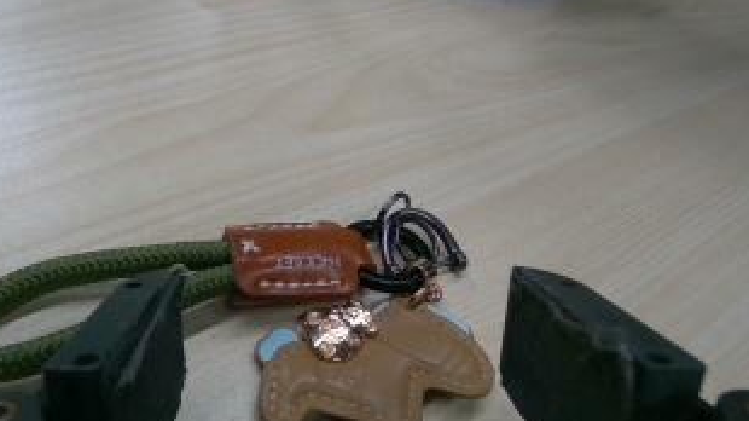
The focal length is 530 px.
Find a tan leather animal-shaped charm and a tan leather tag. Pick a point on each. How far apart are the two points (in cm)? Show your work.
Tan leather animal-shaped charm: at (421, 354), depth: about 12.8 cm
Tan leather tag: at (300, 260), depth: about 13.3 cm
Difference in the image plane: about 3.8 cm
Depth difference = 13.3 - 12.8 = 0.5 cm
Total distance = sqrt(difference in the image plane^2 + depth difference^2) = sqrt(3.8^2 + 0.5^2) = 3.8 cm
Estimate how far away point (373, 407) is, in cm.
11.8
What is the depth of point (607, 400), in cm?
7.0
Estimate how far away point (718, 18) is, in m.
0.322
